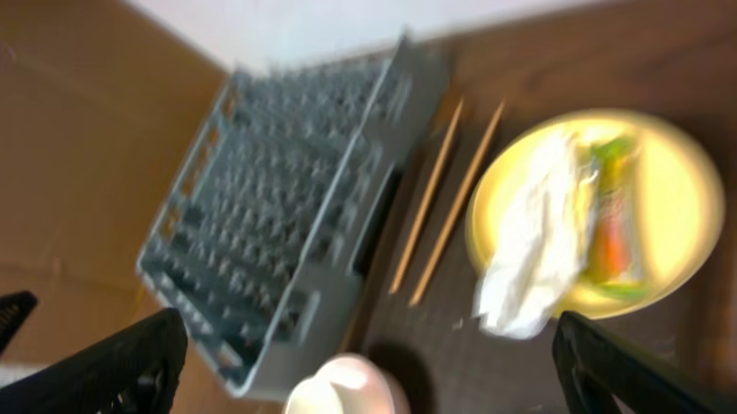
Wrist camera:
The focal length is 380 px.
<question>Give me the fingertip distance to the chopstick at (x=481, y=150). Answer in cm. Roughly is fine. Tell me briefly.</question>
<answer>It's 36 cm.</answer>
<question>Give me the fingertip distance to the yellow plate at (x=679, y=191). Answer in cm. Roughly is fine. Tell me briefly.</question>
<answer>It's 31 cm.</answer>
